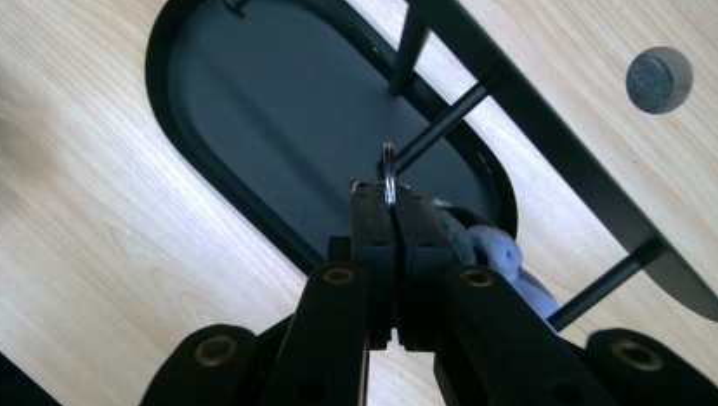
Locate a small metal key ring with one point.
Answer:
(387, 170)

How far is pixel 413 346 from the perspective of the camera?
3.30 inches

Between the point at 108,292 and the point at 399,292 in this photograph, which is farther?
the point at 108,292

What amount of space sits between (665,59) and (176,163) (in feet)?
1.251

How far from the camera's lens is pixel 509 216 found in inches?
11.41

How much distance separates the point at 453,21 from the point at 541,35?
0.228 m

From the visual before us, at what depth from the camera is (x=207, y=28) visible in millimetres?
280

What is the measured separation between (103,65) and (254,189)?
0.148 meters

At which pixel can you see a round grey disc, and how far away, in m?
[658, 78], 0.288 m

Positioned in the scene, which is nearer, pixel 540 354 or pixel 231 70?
pixel 540 354

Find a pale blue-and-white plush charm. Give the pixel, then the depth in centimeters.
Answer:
(495, 248), 13.9 centimeters

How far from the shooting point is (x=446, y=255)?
0.078 meters

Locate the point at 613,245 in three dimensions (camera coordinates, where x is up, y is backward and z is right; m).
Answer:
(-0.034, -0.297, 0.200)

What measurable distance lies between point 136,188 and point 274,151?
0.113m

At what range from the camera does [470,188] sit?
0.949 ft

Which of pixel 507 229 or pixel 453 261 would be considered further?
pixel 507 229

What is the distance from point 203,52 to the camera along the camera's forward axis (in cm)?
28.1

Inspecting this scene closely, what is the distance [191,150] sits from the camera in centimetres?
28.7

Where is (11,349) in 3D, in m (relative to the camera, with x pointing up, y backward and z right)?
(-0.119, -0.300, -0.282)

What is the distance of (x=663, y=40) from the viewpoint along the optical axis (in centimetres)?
28.6
